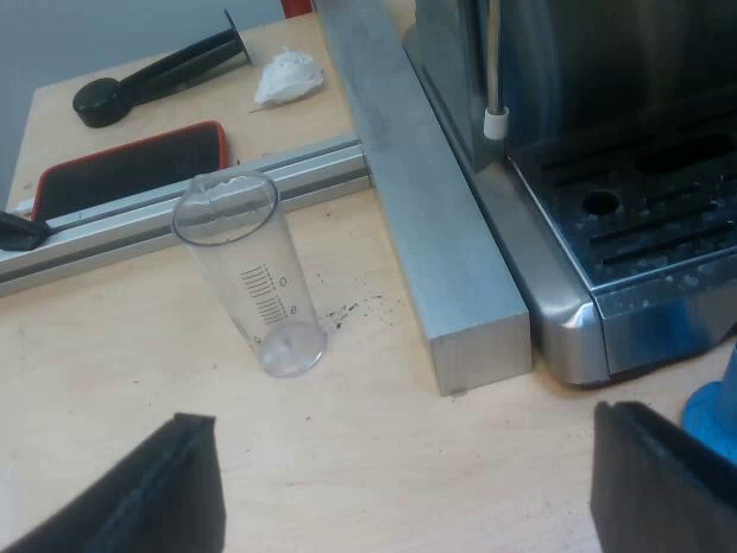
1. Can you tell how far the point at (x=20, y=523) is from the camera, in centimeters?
38.7
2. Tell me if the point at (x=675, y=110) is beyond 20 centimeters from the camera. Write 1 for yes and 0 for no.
1
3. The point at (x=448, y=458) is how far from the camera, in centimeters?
36.2
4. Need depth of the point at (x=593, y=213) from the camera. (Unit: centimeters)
38.2
